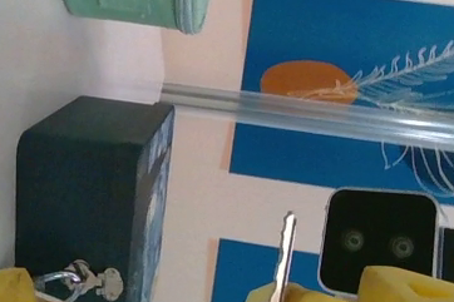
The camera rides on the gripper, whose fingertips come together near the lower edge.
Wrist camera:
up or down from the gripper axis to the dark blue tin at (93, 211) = Down.
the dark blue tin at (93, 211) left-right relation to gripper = Left.
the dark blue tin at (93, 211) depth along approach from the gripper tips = 16.5 cm.
